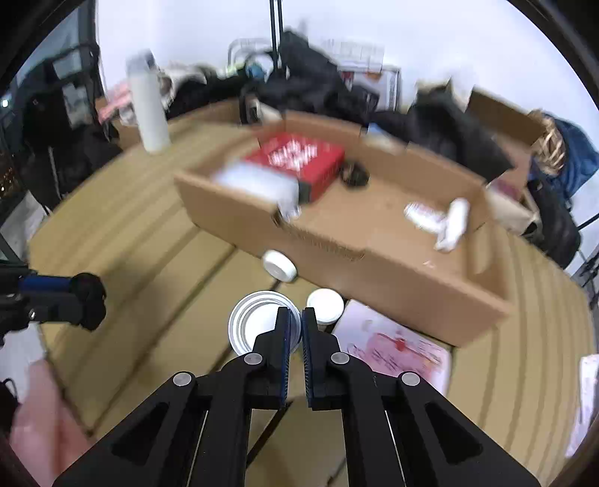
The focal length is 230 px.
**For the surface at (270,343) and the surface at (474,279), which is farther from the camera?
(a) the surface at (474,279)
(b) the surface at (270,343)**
(a) the surface at (474,279)

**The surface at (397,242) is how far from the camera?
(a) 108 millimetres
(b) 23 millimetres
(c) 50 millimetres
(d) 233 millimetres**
(d) 233 millimetres

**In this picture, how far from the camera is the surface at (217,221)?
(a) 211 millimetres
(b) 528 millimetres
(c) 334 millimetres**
(a) 211 millimetres

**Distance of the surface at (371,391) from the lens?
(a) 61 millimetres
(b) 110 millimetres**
(a) 61 millimetres

